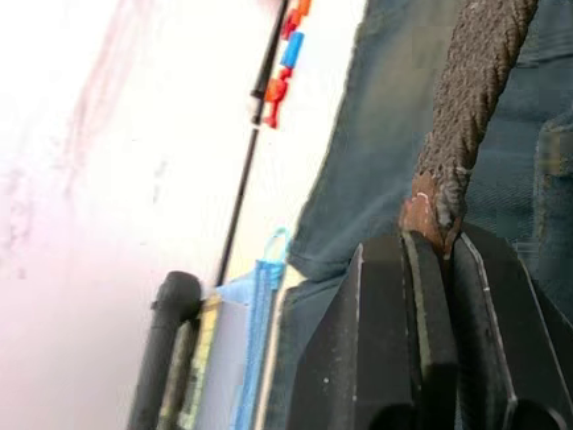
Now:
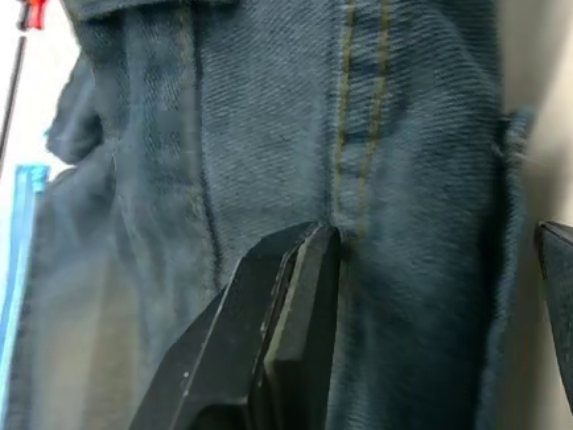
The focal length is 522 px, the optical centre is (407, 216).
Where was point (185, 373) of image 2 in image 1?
on the gripper
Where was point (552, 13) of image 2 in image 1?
out of view
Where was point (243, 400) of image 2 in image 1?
on the gripper
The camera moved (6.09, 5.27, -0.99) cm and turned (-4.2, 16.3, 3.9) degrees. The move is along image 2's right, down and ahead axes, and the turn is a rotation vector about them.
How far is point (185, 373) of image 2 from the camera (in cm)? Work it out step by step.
In image 1: it moves with the camera, so can't triangulate
Depth by eye ≈ 5.7 cm
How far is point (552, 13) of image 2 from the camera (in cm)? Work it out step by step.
In image 1: out of view, so can't triangulate
Depth by eye ≈ 10.8 cm
